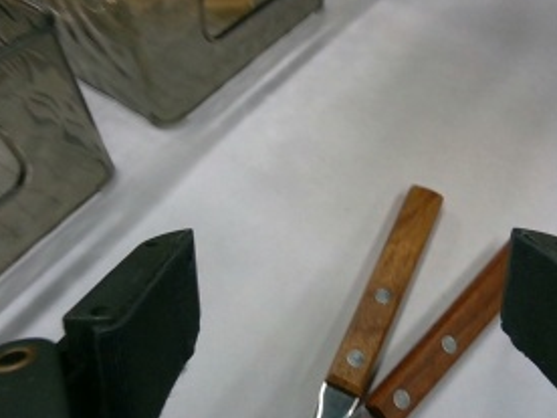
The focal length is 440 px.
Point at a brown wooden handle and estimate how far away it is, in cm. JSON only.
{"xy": [356, 356], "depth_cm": 15.2}
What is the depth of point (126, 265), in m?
0.08
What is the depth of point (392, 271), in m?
0.17
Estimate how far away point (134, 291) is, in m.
0.07
